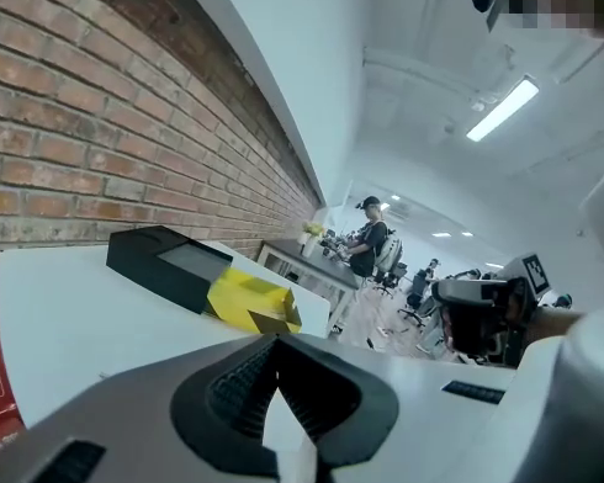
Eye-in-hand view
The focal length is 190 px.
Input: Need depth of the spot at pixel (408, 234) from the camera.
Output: 441.5 centimeters
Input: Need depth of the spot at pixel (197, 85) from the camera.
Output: 39.8 centimeters
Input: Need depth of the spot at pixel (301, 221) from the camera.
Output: 242.1 centimeters
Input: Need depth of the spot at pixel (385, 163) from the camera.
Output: 299.1 centimeters
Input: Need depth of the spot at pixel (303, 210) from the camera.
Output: 232.1 centimeters
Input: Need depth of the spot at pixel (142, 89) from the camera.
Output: 26.5 centimeters
